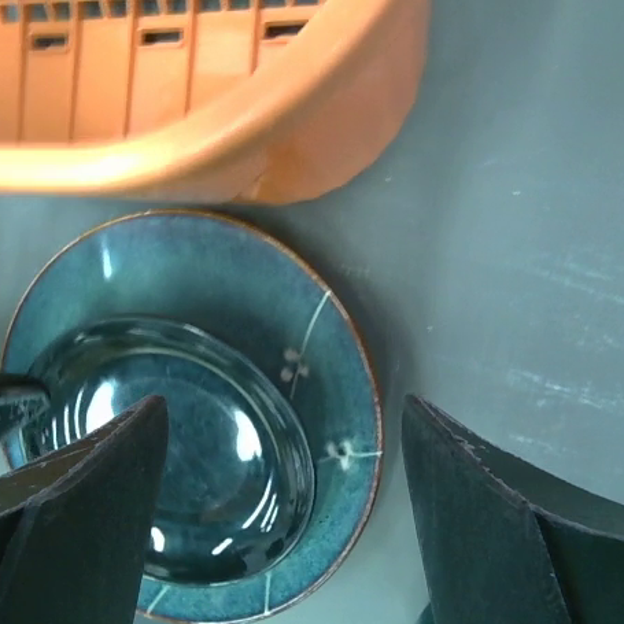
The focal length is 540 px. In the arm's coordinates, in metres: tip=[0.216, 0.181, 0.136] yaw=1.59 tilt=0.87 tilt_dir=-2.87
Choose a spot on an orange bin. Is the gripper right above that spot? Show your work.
Orange bin: at (265, 102)
Spot straight below the gripper: (347, 370)
Gap right in the picture ≈ 0.010 m, after correcting for the viewing angle (in raw pixels, the point is left of the landing spot)
Gap up in the picture ≈ 0.064 m
Picture right, in the arm's axes = (cos(yaw), sin(yaw)) = (cos(1.59), sin(1.59)) = (-0.019, 1.000)
Picture up, in the arm's axes = (-sin(yaw), cos(yaw)) = (-1.000, -0.019)
Move = gap right × picture right + gap up × picture up = 0.010 × (-0.019, 1.000) + 0.064 × (-1.000, -0.019) = (-0.064, 0.009) m
Goal = tip + move = (0.216, 0.181) + (-0.064, 0.009) = (0.152, 0.190) m
Distance to move = √((-0.064)² + 0.009²) = 0.065 m
Lined up (within 0.02 m)? 0.065 ≥ 0.02, so no
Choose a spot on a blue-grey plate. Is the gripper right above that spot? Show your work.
Blue-grey plate: at (202, 270)
Spot straight below the gripper: (347, 370)
Gap right in the picture ≈ -0.075 m
Gap up in the picture ≈ 0.046 m
Picture right, in the arm's axes = (cos(yaw), sin(yaw)) = (cos(1.59), sin(1.59)) = (-0.019, 1.000)
Picture up, in the arm's axes = (-sin(yaw), cos(yaw)) = (-1.000, -0.019)
Move = gap right × picture right + gap up × picture up = -0.075 × (-0.019, 1.000) + 0.046 × (-1.000, -0.019) = (-0.045, -0.076) m
Goal = tip + move = (0.216, 0.181) + (-0.045, -0.076) = (0.171, 0.105) m
Distance to move = √((-0.045)² + (-0.076)²) = 0.088 m
Lined up (within 0.02 m)? 0.088 ≥ 0.02, so no
